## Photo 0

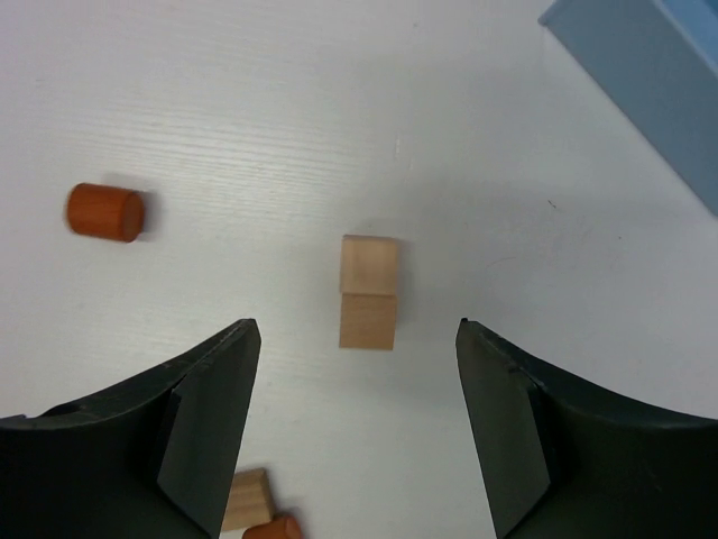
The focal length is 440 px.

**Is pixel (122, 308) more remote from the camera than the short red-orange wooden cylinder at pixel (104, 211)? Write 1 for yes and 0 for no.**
1

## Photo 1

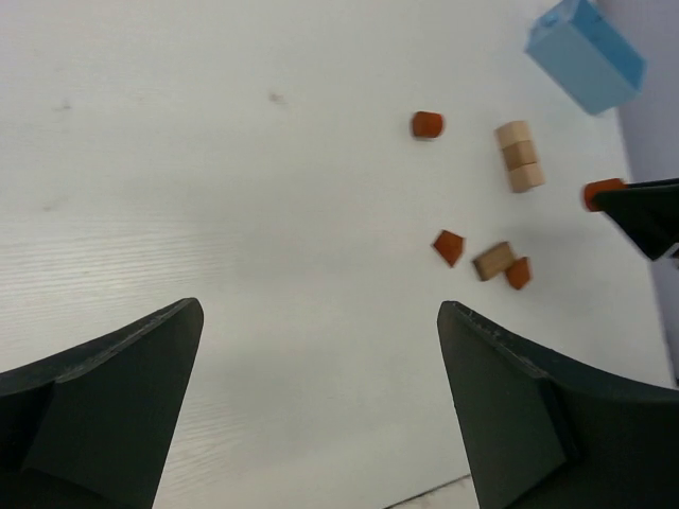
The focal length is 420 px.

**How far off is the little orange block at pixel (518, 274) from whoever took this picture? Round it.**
21 in

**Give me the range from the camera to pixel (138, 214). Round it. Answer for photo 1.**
14 in

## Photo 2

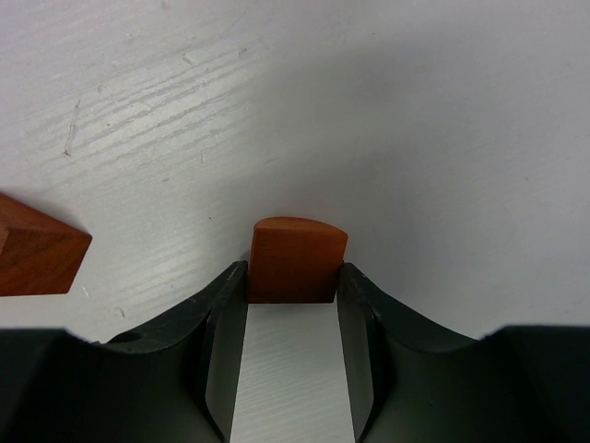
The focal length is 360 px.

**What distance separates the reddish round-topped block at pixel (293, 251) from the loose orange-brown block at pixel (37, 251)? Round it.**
4 in

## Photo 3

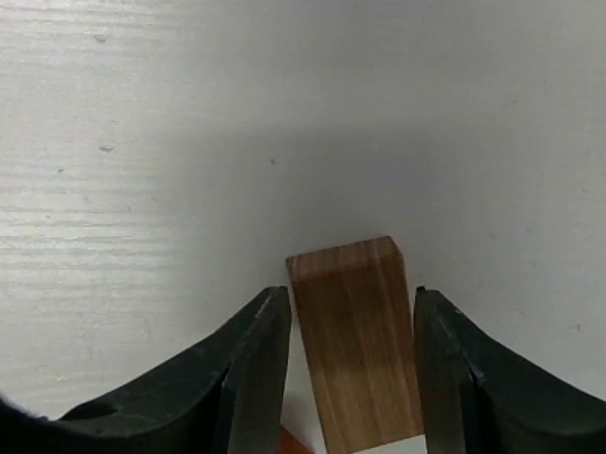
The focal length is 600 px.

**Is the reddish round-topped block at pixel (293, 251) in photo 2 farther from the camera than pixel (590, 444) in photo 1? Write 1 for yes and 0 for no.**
1

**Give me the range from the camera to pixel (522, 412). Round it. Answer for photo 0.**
3 in

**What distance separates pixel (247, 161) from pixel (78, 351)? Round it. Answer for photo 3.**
3 in

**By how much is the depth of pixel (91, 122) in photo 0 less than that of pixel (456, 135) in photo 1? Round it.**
11 in

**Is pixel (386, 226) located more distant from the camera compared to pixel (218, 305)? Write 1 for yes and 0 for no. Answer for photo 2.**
1

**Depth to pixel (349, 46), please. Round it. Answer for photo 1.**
19 in

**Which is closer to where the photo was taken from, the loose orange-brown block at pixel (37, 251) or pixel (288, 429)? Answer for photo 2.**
the loose orange-brown block at pixel (37, 251)

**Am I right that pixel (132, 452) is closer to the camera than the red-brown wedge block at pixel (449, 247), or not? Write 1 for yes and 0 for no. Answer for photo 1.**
1

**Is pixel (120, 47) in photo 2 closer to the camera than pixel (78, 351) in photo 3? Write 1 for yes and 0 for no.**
1

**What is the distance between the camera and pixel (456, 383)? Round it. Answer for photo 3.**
3 in

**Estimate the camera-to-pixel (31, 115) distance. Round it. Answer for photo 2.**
5 in

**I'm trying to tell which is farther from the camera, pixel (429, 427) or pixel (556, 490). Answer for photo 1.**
pixel (429, 427)

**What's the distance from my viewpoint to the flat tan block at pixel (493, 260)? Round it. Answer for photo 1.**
20 in

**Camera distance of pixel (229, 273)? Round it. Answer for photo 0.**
10 in

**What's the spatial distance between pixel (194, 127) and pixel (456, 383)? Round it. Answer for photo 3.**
4 in

